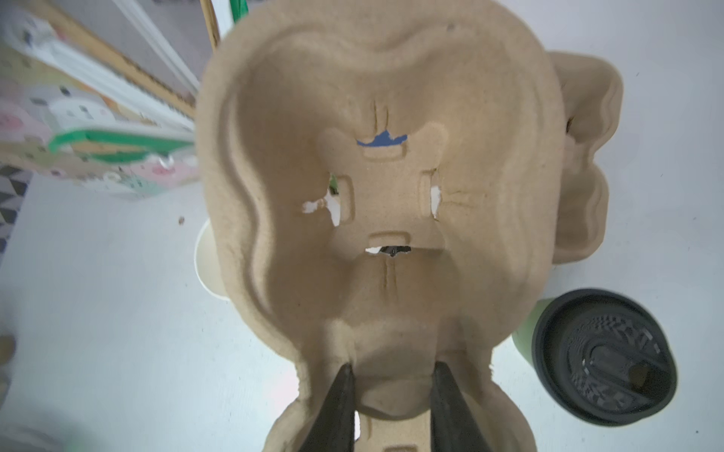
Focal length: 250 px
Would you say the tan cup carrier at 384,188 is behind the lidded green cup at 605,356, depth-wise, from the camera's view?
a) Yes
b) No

b)

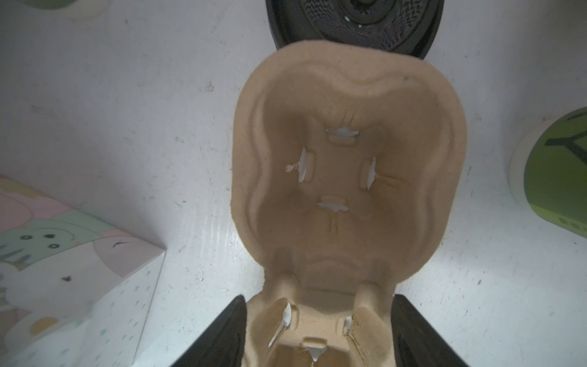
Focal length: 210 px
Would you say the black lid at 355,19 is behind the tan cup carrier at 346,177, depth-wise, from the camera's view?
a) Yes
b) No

b)

